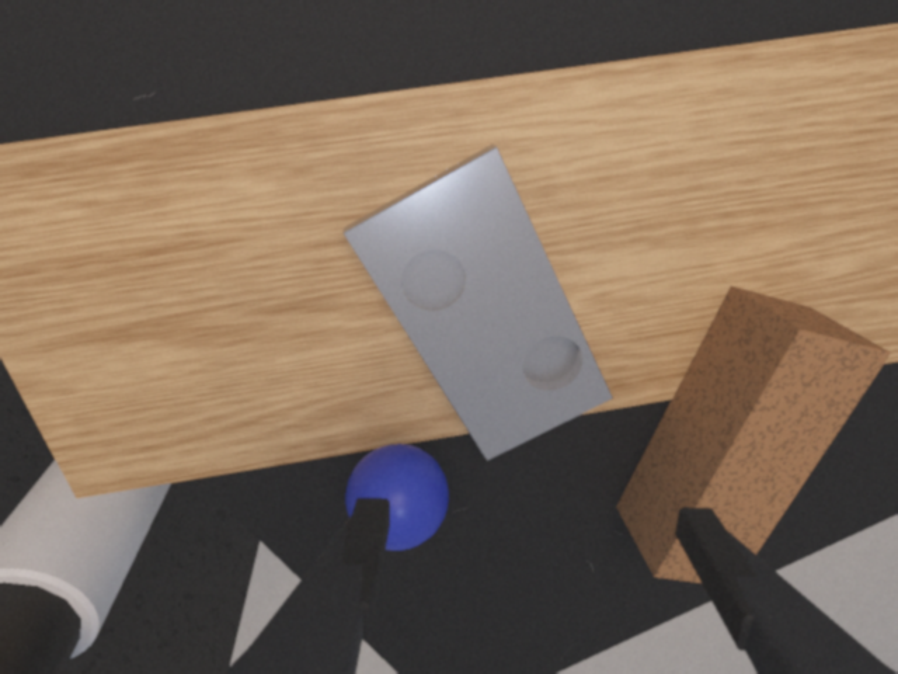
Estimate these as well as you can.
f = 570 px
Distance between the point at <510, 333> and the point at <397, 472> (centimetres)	10.0
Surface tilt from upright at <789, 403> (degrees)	90
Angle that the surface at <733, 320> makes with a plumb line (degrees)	0
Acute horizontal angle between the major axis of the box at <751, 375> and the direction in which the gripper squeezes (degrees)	75
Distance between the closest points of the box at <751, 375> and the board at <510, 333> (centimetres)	4.6
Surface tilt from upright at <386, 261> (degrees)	90
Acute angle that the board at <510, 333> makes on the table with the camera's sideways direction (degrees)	62
